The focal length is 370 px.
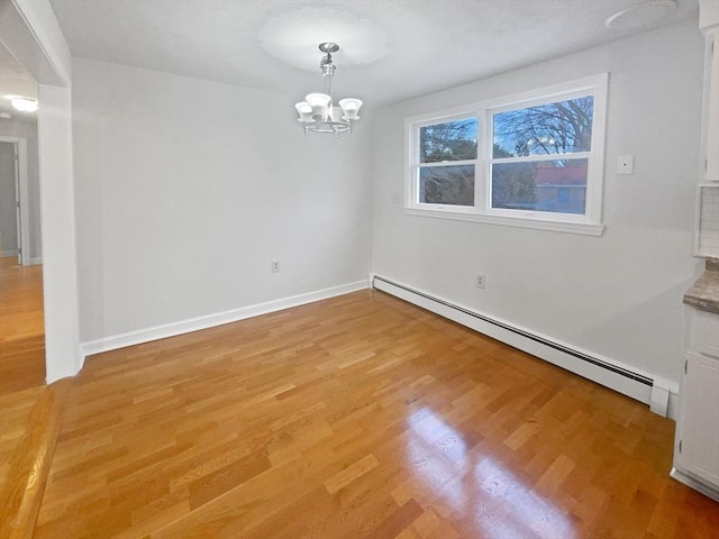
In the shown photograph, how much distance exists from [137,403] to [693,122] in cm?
369

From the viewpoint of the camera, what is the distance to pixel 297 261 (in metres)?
4.16

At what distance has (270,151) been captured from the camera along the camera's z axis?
3.75m

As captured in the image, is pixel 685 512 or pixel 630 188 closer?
pixel 685 512

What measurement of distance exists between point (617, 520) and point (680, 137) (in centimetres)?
205

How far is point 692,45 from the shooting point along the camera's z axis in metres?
2.05

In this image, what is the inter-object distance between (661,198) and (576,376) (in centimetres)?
132

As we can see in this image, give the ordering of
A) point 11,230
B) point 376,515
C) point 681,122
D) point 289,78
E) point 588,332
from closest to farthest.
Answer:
point 376,515
point 681,122
point 588,332
point 289,78
point 11,230

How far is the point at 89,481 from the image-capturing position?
1.73 metres

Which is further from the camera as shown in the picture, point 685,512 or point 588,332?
point 588,332

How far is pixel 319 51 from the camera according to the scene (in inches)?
100

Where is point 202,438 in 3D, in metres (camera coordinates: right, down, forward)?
(-0.86, 0.93, 2.04)

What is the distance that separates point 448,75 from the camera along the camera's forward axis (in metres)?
3.13

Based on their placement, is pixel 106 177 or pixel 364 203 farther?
pixel 364 203

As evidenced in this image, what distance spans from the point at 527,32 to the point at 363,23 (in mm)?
1001

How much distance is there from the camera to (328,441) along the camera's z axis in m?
2.02

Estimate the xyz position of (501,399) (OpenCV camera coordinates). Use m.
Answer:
(0.92, 0.84, 2.40)

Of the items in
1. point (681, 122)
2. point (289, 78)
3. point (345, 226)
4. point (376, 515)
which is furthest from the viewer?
point (345, 226)

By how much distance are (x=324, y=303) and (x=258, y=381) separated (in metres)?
1.72

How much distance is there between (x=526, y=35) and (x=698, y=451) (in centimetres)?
240

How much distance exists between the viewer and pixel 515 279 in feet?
10.3

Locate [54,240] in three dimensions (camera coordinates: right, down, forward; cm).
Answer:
(-202, -19, 245)

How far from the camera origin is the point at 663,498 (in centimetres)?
164
